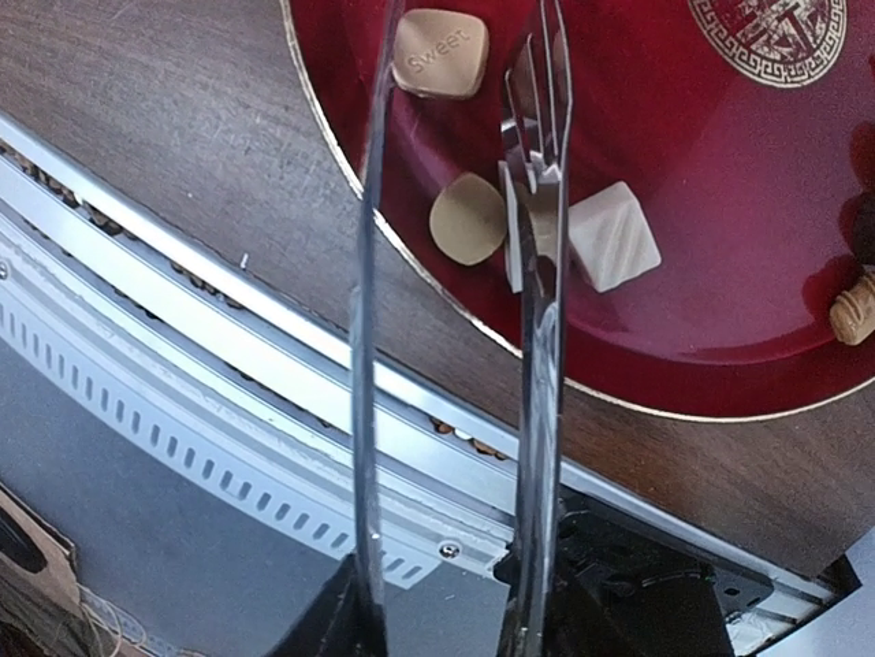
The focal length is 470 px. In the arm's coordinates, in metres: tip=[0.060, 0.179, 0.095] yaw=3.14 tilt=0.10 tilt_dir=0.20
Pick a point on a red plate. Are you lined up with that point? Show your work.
Red plate: pixel (730, 108)
Spot straight below the gripper: (474, 369)
Offset right in the image ≈ 0.085 m
Offset up in the image ≈ 0.099 m
Image right, in the arm's axes = (cos(yaw), sin(yaw)) = (cos(3.14), sin(3.14)) = (-1.000, 0.002)
Image up, in the arm's axes = (-sin(yaw), cos(yaw)) = (-0.002, -1.000)
Move = offset right × image right + offset up × image up = 0.085 × (-1.000, 0.002) + 0.099 × (-0.002, -1.000) = (-0.085, -0.099) m
New position = tip + move = (0.060, 0.179) + (-0.085, -0.099) = (-0.025, 0.080) m
Length of the move = √((-0.085)² + (-0.099)²) = 0.130 m
Lined up (within 0.02 m)? 0.130 ≥ 0.02, so no
